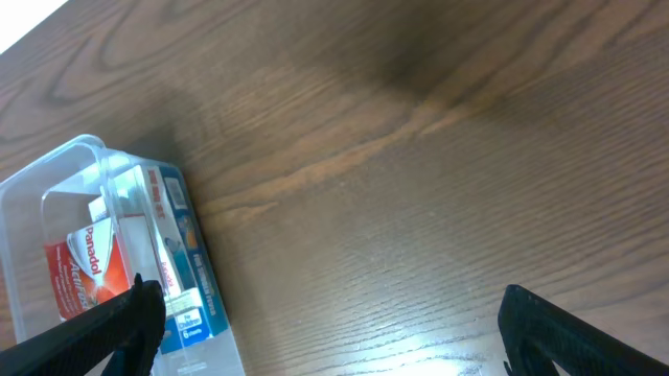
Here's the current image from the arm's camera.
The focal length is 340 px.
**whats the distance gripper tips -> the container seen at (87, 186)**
32.9 centimetres

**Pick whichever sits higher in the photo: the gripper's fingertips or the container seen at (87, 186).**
the container seen at (87, 186)

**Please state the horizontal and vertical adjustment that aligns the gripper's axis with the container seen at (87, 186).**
left: 23.6 centimetres, down: 6.3 centimetres

